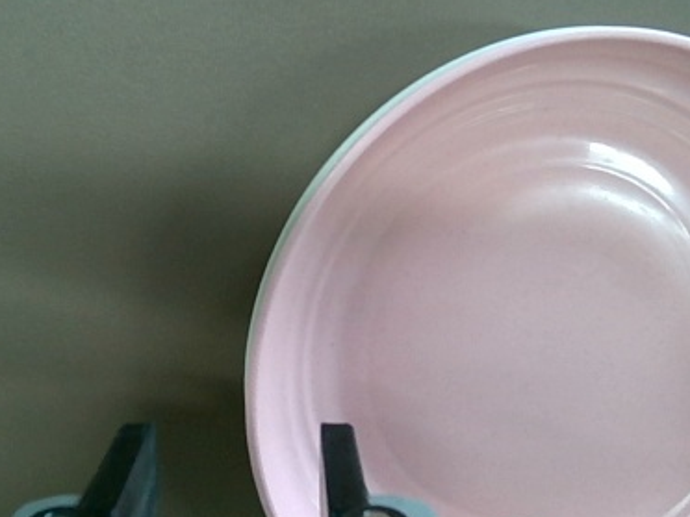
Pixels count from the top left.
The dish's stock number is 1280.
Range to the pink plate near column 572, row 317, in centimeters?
24.3 cm
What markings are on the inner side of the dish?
Faint concentric rings
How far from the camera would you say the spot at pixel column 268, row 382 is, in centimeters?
21.0 cm
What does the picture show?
A round, shallow pink dish sits on a plain grey-brown surface, with two dark gripper fingertips at the bottom edge.
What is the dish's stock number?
1280
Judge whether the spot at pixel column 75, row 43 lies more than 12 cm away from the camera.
Yes
